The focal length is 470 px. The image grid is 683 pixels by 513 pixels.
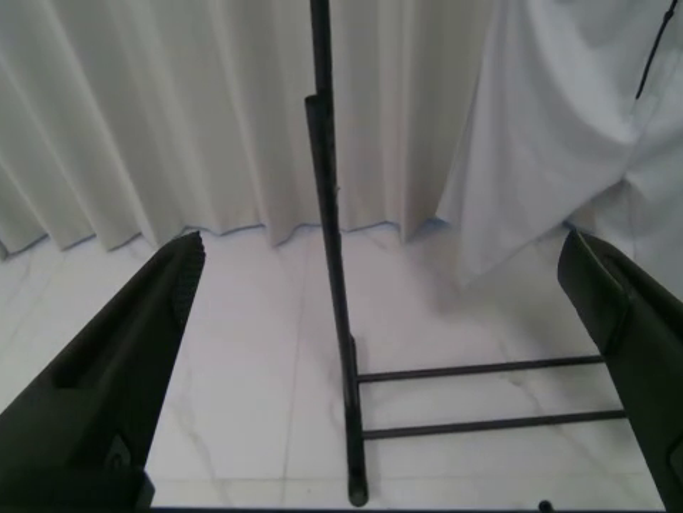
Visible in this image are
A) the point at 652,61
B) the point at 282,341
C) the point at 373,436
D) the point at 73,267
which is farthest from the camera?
the point at 73,267

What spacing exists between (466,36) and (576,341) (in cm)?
81.2

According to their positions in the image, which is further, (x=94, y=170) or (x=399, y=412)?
(x=94, y=170)

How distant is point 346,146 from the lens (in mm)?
1339

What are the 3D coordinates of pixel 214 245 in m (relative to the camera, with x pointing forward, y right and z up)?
(1.538, -0.421, 0.035)

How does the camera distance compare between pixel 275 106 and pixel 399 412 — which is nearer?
pixel 399 412

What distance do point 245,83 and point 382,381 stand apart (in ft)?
2.685

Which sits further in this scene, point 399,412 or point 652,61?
point 399,412

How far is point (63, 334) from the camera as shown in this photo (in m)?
1.270

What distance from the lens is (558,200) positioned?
710 mm

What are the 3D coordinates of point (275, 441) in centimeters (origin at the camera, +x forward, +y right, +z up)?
(103.2, -14.7, -41.3)

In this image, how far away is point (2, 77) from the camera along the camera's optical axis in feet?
3.790

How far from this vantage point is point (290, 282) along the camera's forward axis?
4.594 feet

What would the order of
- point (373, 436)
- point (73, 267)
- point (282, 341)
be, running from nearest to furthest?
1. point (373, 436)
2. point (282, 341)
3. point (73, 267)

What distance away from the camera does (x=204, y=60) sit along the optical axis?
3.834 feet

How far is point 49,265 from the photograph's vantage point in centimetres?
148.3

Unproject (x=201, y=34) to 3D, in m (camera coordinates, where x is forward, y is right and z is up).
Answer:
(1.120, -0.339, 0.537)

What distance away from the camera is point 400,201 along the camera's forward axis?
55.05 inches

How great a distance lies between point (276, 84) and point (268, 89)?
27 mm

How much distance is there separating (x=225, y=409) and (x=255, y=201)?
67.3 cm

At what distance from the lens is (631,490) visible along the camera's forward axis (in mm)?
913

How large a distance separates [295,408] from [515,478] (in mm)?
500

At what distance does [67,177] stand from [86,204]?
0.335 ft
